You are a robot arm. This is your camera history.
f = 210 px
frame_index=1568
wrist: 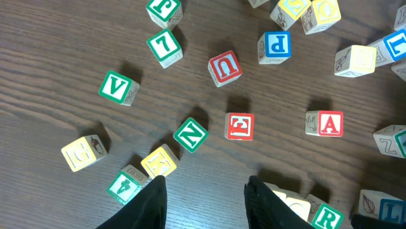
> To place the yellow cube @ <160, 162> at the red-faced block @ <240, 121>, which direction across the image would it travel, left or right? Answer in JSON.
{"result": "right"}
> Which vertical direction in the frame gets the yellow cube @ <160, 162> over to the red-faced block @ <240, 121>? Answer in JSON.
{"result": "up"}
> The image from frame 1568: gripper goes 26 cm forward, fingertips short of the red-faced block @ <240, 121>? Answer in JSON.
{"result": false}
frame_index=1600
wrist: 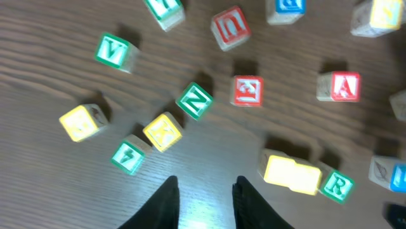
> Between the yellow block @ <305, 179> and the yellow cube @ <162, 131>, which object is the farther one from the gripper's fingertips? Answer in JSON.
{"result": "yellow block"}
